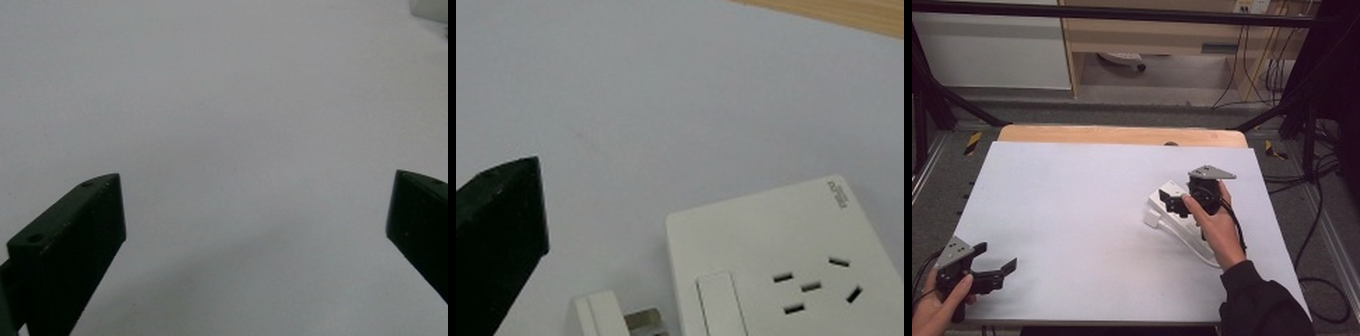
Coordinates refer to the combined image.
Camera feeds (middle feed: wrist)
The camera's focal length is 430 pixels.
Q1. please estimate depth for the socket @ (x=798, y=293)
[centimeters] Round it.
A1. The depth is 16 cm.

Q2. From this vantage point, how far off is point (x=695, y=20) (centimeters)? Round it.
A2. 34 cm from the camera.

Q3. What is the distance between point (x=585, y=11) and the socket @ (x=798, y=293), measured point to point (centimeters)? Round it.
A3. Somewhere around 30 cm.

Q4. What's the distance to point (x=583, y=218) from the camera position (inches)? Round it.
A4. Approximately 9 in.

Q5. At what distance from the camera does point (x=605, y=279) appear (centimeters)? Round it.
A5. Close to 21 cm.

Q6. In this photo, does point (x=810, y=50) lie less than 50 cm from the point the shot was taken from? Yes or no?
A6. yes

